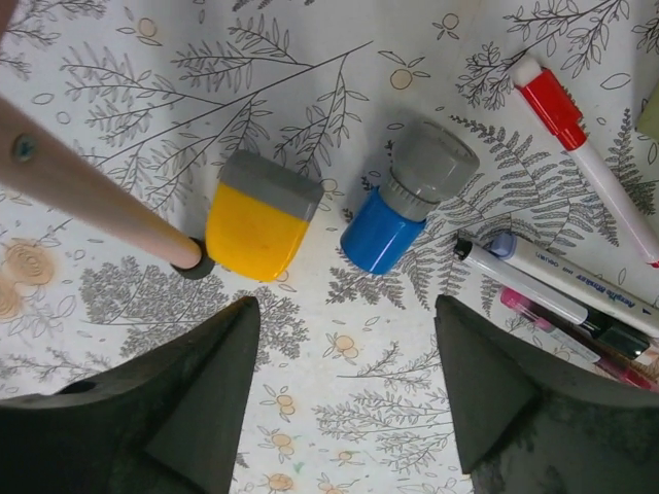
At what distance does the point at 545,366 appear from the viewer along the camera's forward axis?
84 millimetres

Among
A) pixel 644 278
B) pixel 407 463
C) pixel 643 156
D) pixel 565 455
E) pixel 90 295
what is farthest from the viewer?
pixel 407 463

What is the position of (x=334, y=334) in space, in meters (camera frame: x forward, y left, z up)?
(0.245, -0.003, -0.049)

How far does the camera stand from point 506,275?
201mm

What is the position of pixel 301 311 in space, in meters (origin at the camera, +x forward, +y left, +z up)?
(0.241, 0.015, -0.035)

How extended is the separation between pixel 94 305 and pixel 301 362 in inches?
4.90

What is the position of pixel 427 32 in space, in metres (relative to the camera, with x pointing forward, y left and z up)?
(0.171, -0.038, 0.083)

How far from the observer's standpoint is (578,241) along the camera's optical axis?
0.20 metres

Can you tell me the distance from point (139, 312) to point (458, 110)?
20.3cm

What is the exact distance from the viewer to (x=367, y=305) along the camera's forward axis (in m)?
0.23

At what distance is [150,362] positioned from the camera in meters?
0.09

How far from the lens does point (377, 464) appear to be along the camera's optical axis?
0.945ft

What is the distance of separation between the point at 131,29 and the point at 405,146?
125 millimetres

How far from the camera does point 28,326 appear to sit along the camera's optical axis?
279mm

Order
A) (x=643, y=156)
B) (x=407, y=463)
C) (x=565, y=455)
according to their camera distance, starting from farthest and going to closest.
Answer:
(x=407, y=463) → (x=643, y=156) → (x=565, y=455)

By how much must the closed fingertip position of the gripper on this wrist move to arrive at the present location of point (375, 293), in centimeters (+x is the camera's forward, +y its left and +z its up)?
(8.0, -1.8, -0.4)

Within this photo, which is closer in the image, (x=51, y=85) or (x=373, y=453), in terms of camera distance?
(x=51, y=85)

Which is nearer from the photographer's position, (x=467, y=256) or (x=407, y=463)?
(x=467, y=256)

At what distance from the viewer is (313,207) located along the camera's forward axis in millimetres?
190

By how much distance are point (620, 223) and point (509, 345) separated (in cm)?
12.9

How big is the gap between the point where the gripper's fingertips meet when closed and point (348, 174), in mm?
75

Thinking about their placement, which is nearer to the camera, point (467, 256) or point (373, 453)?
point (467, 256)

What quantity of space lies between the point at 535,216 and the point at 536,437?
14.9 cm

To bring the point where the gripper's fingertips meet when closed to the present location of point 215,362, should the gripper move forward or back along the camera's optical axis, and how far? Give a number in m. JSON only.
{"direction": "back", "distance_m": 0.046}

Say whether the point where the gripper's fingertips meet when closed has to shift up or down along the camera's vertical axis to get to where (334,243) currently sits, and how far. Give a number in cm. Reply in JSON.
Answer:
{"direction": "up", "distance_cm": 2.2}

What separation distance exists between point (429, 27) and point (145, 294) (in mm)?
198

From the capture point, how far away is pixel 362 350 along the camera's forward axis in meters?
0.25
